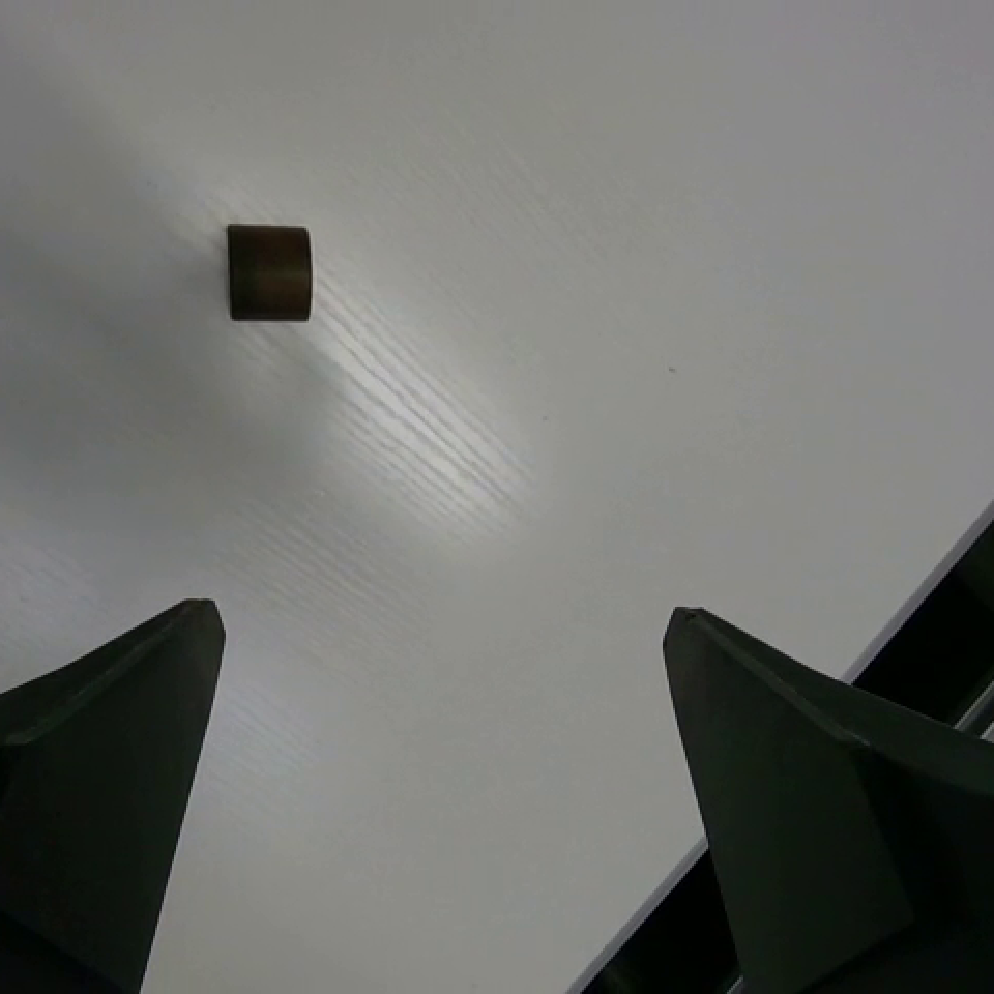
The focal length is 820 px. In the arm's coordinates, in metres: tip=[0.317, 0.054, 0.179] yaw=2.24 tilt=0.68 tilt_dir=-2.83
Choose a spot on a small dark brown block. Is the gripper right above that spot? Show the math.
Small dark brown block: pixel (268, 257)
Where the gripper would land: (310, 455)
Error right in the image ≈ -0.014 m
Error up in the image ≈ 0.076 m
Image right, in the arm's axes = (cos(yaw), sin(yaw)) = (cos(2.24), sin(2.24)) = (-0.620, 0.784)
Image up, in the arm's axes = (-sin(yaw), cos(yaw)) = (-0.784, -0.620)
Move = error right · image right + error up · image up = -0.014 · (-0.620, 0.784) + 0.076 · (-0.784, -0.620) = (-0.051, -0.058) m
New position = tip + move = (0.317, 0.054) + (-0.051, -0.058) = (0.266, -0.004) m
Distance to move = √((-0.051)² + (-0.058)²) = 0.077 m
Lined up (within 0.02 m)? 0.077 ≥ 0.02, so no
